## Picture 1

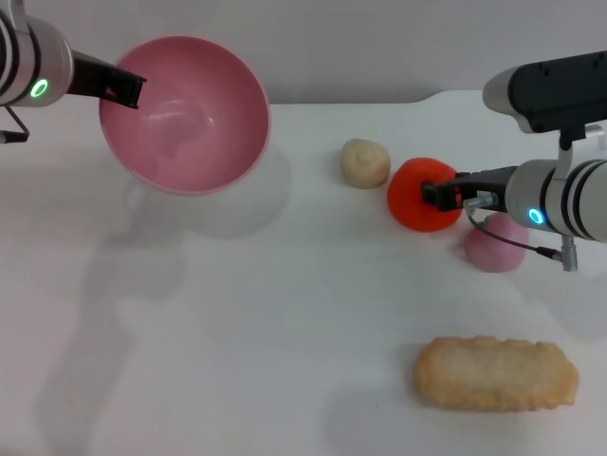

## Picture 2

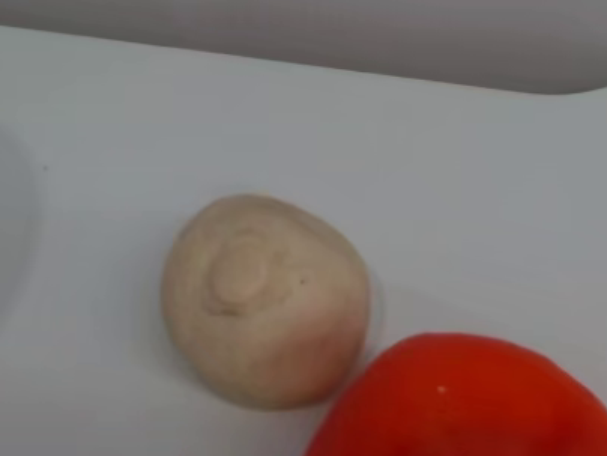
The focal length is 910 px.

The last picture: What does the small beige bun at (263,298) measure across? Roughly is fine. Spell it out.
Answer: Six centimetres
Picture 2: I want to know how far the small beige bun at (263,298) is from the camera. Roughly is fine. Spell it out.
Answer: Twenty-five centimetres
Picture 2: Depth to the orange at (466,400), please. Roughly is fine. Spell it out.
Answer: Twenty-two centimetres
